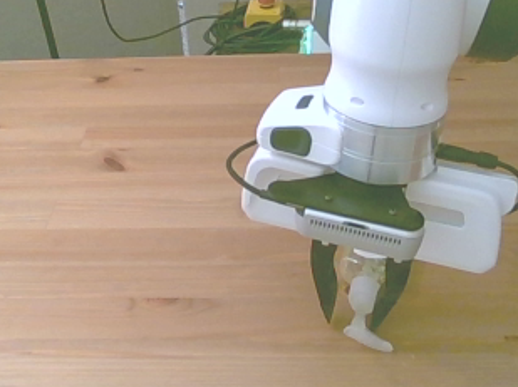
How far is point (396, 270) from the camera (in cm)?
51.9
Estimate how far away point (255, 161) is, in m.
0.502
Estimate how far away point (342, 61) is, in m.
0.432
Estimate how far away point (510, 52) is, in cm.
49.3
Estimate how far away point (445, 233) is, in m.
0.481
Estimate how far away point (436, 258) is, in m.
0.494
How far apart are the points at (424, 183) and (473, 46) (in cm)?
11.2
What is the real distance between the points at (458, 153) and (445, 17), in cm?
11.3
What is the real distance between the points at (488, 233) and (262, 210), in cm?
17.1
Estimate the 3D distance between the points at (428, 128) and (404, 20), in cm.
8.3
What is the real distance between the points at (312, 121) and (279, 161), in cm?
4.7
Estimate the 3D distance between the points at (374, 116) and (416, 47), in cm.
5.4
